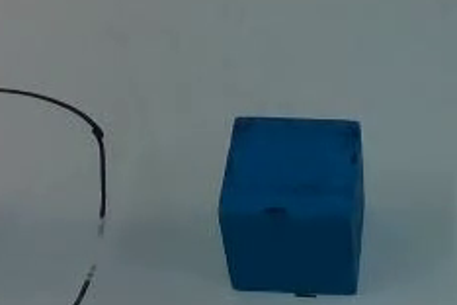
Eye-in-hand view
Query: Would you mind estimating how wide the blue cube is? Answer in millimetres. Roughly is fine. Say it as you would aloud.
Result: fifty-three millimetres
Query: What's the distance from my viewpoint to the blue cube? Answer in millimetres. Roughly is fine. Say it as you would aloud.
Result: four hundred twenty-seven millimetres
